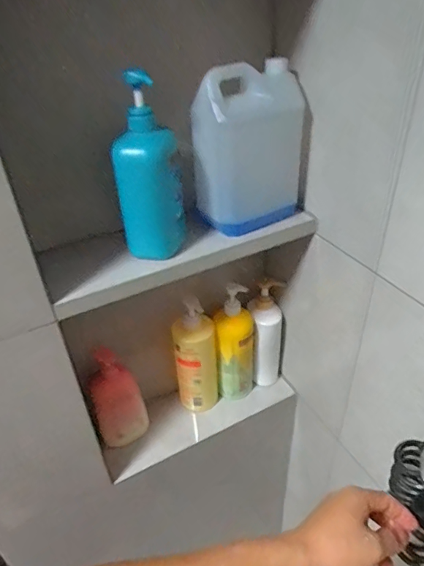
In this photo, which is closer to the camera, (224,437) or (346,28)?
(346,28)

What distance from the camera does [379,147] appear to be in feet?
1.841

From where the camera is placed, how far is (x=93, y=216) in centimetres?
64.6

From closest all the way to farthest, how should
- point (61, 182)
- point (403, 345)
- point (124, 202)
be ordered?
point (61, 182) → point (124, 202) → point (403, 345)

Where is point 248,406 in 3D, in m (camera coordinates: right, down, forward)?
(0.077, 0.264, 0.916)

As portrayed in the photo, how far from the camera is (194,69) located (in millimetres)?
660

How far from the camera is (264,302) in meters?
0.866

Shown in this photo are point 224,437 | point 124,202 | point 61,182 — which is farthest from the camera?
point 224,437

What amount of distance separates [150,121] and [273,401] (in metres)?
0.633

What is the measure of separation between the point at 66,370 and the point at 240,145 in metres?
0.416

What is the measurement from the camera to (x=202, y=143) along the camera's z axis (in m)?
0.596

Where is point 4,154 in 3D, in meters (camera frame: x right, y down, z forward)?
(-0.184, -0.113, 0.379)

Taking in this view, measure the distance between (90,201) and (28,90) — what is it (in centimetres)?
31.1

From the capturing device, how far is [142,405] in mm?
837

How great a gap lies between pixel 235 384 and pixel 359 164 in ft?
1.668

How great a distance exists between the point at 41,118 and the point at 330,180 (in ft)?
1.460

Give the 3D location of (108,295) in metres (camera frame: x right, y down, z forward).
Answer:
(-0.135, 0.016, 0.561)

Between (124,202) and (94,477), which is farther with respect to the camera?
(94,477)

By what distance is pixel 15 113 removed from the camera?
32.3cm

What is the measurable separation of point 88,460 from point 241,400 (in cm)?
33.4

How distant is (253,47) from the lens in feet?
2.406

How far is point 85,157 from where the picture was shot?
52.3 cm

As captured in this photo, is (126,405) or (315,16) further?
(126,405)
